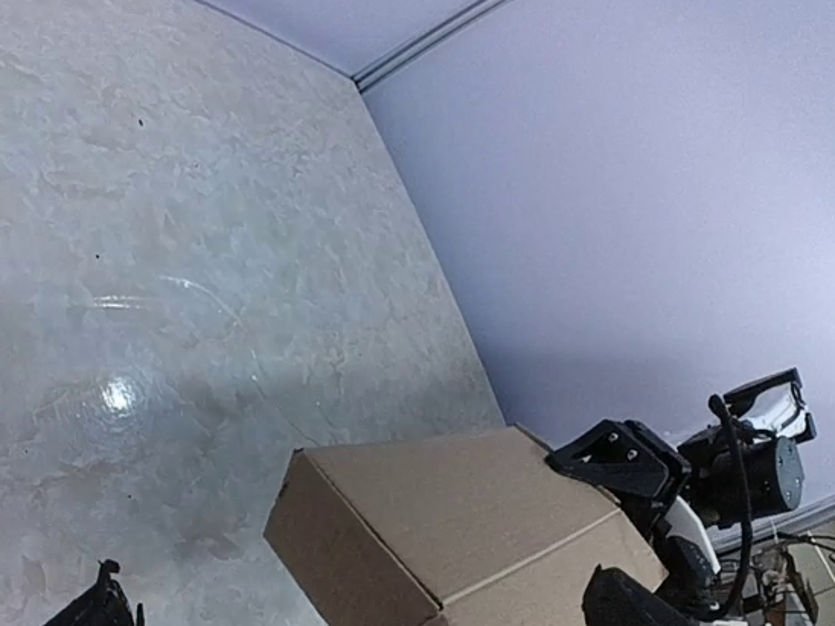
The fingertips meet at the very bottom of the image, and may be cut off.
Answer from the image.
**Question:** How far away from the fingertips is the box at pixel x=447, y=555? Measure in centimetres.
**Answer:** 10.5

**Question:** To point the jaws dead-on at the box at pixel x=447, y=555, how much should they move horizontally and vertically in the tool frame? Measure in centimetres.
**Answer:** 3.5 to the right; 6.7 down

